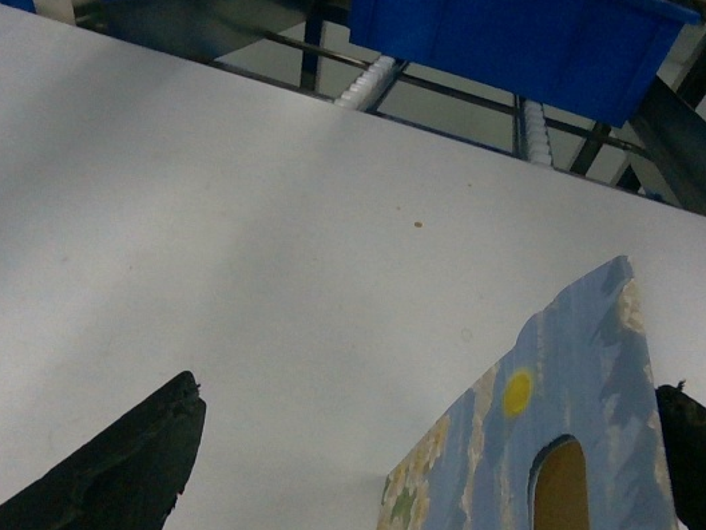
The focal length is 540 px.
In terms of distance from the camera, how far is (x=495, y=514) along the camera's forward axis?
120 mm

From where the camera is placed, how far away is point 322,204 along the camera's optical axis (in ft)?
1.15

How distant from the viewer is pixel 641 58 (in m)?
0.72

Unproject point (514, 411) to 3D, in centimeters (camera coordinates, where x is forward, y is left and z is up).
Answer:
(13.0, -4.0, -3.6)

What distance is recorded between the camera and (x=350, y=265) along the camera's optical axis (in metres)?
0.32

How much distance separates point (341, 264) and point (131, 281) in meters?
0.12

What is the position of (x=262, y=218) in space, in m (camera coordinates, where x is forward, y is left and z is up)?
(0.334, 0.055, 0.028)

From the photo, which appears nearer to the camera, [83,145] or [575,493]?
[575,493]

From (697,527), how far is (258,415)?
0.19 meters

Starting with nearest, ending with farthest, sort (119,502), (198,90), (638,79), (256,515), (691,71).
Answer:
(119,502), (256,515), (198,90), (638,79), (691,71)

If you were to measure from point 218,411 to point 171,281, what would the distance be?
82mm

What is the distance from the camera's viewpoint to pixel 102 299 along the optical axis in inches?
10.95

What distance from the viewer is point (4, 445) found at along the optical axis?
22.5 centimetres

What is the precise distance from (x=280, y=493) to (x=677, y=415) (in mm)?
176

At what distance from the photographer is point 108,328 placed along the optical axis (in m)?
0.27

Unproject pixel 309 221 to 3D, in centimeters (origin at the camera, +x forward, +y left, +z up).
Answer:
(33.9, 2.7, 2.7)

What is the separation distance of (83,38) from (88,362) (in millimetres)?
310

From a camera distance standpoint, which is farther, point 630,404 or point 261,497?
point 261,497

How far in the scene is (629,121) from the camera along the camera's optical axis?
2.829 feet

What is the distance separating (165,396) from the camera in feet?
0.30

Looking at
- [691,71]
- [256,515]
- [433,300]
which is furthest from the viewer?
[691,71]

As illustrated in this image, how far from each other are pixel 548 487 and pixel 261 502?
152 millimetres
